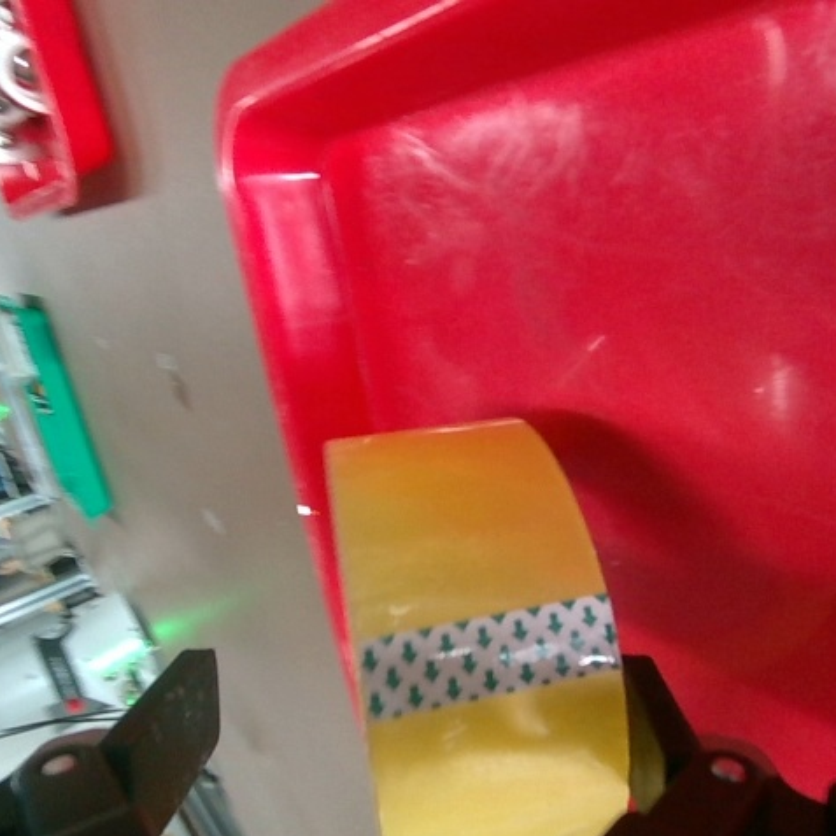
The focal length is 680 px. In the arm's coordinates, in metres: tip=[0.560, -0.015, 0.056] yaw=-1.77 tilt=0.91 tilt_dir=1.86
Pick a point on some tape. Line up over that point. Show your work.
Tape: pixel (465, 561)
Going straight down, the gripper lands at: (585, 560)
Gap right in the picture ≈ 0.015 m (measured in the arm's xy plane; from this camera angle, the point appears left of the landing spot)
Gap up in the picture ≈ 0.043 m
Picture right, in the arm's axes = (cos(yaw), sin(yaw)) = (cos(-1.77), sin(-1.77)) = (-0.198, -0.980)
Picture up, in the arm's axes = (-sin(yaw), cos(yaw)) = (0.980, -0.198)
Move = gap right × picture right + gap up × picture up = 0.015 × (-0.198, -0.980) + 0.043 × (0.980, -0.198) = (0.039, -0.023) m
Goal = tip + move = (0.560, -0.015) + (0.039, -0.023) = (0.599, -0.038) m
Length of the move = √(0.039² + (-0.023)²) = 0.045 m
Lined up before moving (within 0.02 m)? 0.045 ≥ 0.02, so no
